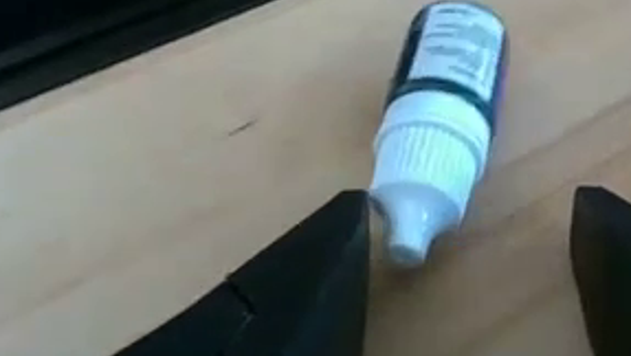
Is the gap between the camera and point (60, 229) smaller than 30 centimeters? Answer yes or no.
Yes.
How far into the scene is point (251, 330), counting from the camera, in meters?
0.068 meters.
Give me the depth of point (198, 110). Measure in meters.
0.144 meters.
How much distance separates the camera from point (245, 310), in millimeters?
71 millimeters.
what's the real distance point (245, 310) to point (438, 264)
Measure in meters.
0.048 meters.
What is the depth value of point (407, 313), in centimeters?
10.7 centimeters.
